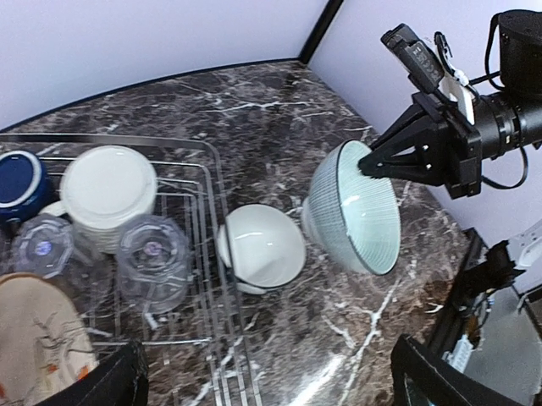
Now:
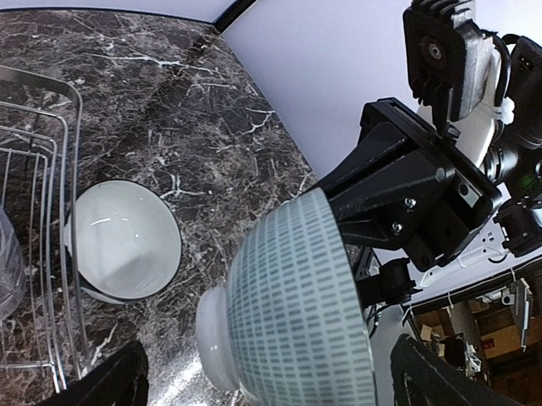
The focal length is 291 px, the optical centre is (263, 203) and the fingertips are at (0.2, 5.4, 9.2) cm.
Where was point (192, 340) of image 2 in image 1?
[318, 324]
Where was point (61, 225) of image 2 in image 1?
[216, 240]
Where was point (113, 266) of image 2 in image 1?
[253, 269]
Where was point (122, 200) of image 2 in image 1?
[255, 219]
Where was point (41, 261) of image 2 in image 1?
[199, 269]
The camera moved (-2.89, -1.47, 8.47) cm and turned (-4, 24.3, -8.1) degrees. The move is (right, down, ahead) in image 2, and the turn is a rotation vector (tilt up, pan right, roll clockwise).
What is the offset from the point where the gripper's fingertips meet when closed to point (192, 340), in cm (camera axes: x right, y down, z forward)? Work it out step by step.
Same point in image 1: (318, 324)
Lens distortion: too large to triangulate
Estimated depth ≈ 29.7 cm
Right of the camera ≈ -8.0 cm
Down from the camera ≈ 15.4 cm
Offset = (right, down, depth) − fingertips = (-8.0, 15.4, 29.7) − (0.2, 5.4, 9.2) = (-8.2, 10.0, 20.5) cm
Would the fingertips close on that exact spot? no
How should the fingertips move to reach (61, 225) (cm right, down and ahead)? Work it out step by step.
Same point in image 1: (216, 240)
Lens distortion: too large to triangulate
Estimated depth ≈ 17.7 cm
Right of the camera ≈ -14.8 cm
Down from the camera ≈ 1.6 cm
Offset = (right, down, depth) − fingertips = (-14.8, 1.6, 17.7) − (0.2, 5.4, 9.2) = (-15.0, -3.8, 8.5) cm
Would the fingertips close on that exact spot? no
